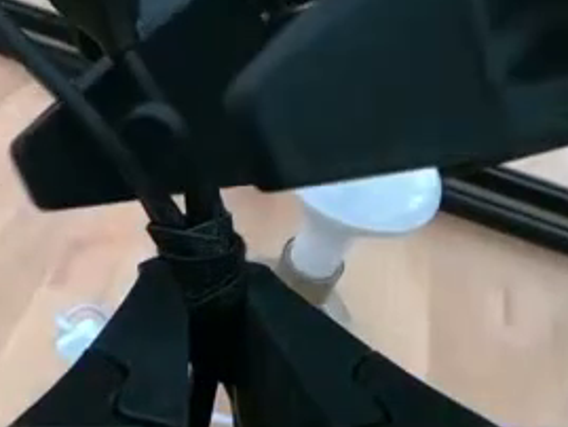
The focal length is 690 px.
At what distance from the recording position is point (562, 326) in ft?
1.994

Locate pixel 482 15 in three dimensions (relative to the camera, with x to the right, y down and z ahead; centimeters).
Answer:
(2.3, -2.4, 8.8)

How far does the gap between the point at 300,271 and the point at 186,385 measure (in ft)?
1.258

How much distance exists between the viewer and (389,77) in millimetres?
79

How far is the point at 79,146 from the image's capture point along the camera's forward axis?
0.321 feet

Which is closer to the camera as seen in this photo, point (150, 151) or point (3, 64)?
point (150, 151)

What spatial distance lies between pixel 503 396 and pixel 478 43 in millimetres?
493

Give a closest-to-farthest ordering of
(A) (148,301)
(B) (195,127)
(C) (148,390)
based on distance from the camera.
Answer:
(C) (148,390) < (A) (148,301) < (B) (195,127)

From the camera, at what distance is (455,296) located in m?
0.592

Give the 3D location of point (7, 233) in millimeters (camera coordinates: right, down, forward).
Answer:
(-207, 16, 489)

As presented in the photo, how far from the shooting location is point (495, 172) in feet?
2.280

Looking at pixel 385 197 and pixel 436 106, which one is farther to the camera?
pixel 385 197

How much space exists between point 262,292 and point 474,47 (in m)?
0.040

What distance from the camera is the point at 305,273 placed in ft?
1.477

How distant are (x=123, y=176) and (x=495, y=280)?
0.561 m

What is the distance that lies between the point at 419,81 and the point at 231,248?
0.121 ft

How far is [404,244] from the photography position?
618 millimetres

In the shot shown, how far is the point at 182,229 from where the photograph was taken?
9.9 centimetres

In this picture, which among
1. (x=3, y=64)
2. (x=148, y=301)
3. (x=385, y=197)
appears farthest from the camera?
(x=3, y=64)

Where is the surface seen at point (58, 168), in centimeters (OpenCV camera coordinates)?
(-3.3, -0.7, 9.7)

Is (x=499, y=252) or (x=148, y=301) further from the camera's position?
(x=499, y=252)

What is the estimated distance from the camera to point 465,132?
0.086m
